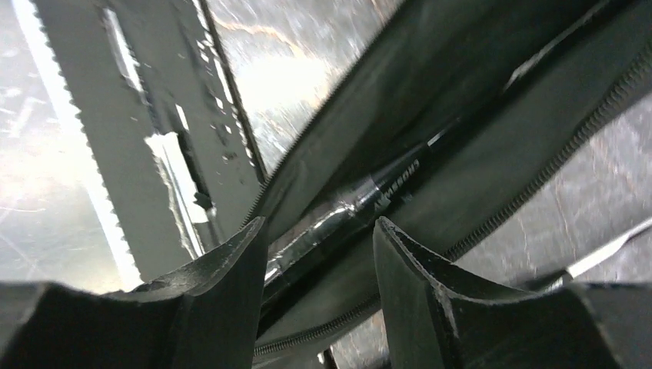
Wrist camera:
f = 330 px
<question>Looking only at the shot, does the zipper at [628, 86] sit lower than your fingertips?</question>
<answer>no</answer>
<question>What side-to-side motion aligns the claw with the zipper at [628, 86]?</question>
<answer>19.5 centimetres right</answer>
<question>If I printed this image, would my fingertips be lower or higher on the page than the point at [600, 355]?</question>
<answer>higher</answer>
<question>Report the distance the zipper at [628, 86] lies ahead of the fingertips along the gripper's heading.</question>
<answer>10.0 centimetres</answer>
